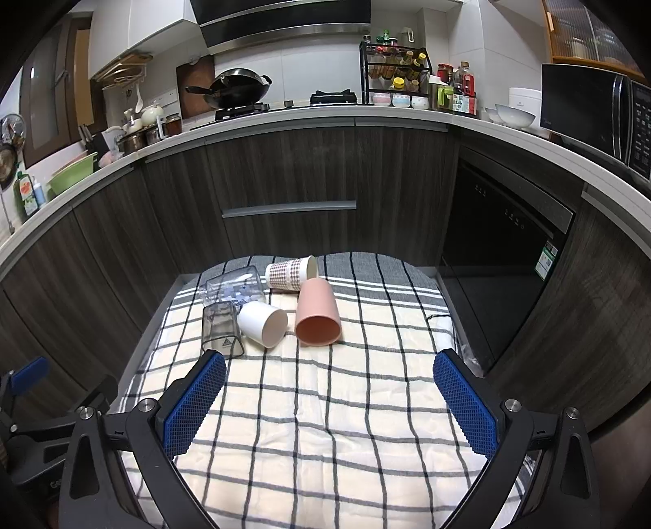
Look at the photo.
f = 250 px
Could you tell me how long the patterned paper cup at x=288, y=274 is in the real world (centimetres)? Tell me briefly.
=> close to 10.7 cm
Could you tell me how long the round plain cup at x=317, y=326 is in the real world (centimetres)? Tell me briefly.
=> close to 12.1 cm
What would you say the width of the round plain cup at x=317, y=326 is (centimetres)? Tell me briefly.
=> 6.6 cm
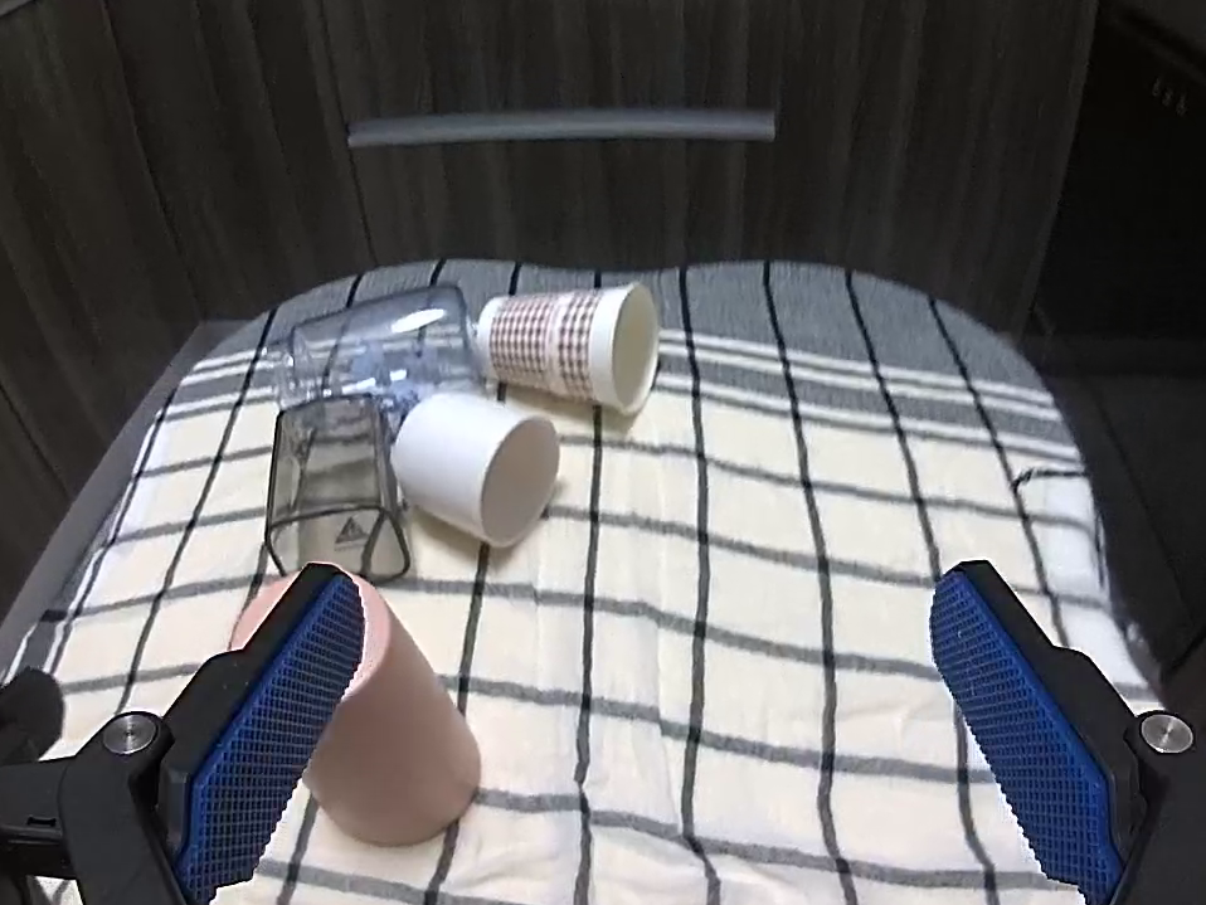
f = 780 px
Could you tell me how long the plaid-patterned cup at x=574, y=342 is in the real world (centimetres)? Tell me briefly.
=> close to 10.8 cm
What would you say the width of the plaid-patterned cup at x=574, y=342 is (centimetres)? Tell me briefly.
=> 6.0 cm
